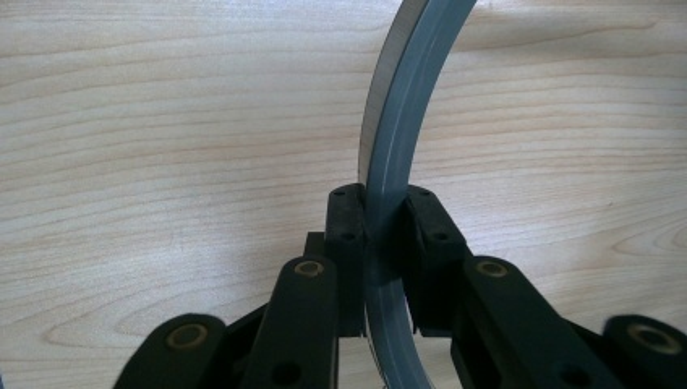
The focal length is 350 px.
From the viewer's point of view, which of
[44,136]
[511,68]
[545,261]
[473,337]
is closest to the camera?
[473,337]

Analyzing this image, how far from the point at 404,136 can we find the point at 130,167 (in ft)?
0.41

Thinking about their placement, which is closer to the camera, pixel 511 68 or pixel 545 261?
pixel 511 68

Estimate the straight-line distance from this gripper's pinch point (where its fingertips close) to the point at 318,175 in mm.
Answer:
64

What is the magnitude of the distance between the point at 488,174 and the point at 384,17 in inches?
3.81

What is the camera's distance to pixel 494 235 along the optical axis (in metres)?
0.20

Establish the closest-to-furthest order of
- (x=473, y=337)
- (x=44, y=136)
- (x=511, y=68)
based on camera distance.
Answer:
(x=473, y=337), (x=44, y=136), (x=511, y=68)

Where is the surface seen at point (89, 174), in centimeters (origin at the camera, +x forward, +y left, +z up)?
(15.0, 10.9, 0.9)

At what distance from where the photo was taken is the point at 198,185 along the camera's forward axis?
16.0 cm

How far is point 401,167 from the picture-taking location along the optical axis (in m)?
0.09

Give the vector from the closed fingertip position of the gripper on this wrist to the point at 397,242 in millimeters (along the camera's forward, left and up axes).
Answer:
(-19, -5, -5)

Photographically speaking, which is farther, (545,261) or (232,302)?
(545,261)

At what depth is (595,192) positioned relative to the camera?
20.6 cm

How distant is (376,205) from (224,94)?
0.335 feet

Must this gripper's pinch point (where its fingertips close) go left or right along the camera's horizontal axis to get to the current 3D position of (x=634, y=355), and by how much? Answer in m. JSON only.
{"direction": "right", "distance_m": 0.036}

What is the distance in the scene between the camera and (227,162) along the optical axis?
16.1 centimetres

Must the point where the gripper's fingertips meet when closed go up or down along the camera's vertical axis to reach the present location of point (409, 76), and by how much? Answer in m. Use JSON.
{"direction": "up", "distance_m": 0.036}

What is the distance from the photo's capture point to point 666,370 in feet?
0.17

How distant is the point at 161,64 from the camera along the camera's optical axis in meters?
0.15

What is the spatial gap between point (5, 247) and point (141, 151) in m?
0.07

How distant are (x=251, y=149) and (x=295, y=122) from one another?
0.02 metres

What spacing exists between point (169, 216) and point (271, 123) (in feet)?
0.20

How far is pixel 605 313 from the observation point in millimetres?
221

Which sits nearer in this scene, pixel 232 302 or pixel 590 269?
pixel 232 302

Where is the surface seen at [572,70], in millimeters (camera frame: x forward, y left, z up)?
(192, -126, 69)

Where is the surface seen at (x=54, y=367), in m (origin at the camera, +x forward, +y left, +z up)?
(0.157, 0.130, -0.077)

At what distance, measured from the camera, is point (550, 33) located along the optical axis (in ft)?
0.61
